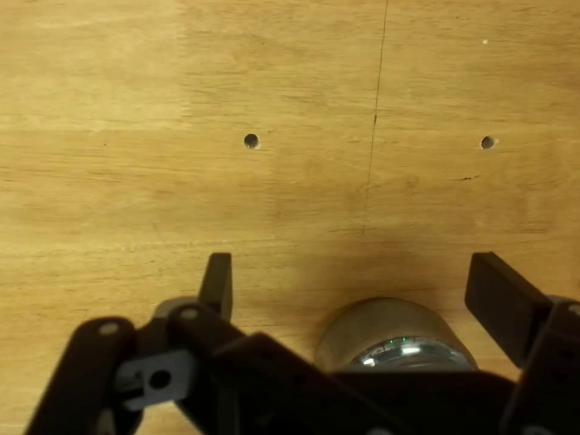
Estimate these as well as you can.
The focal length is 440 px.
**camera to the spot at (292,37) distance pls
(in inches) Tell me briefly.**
The spot at (292,37) is at a depth of 10.5 in.

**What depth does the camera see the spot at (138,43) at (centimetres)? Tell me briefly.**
In camera coordinates, the spot at (138,43) has a depth of 25.6 cm.

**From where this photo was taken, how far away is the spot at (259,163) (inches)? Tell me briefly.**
Looking through the camera, the spot at (259,163) is about 11.5 in away.

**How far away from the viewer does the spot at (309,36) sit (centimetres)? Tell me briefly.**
Measured from the camera, the spot at (309,36) is 26.7 cm away.

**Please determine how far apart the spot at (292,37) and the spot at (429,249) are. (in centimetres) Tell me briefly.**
The spot at (429,249) lies at a distance from the spot at (292,37) of about 17.9 cm.

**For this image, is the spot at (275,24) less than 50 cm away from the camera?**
yes

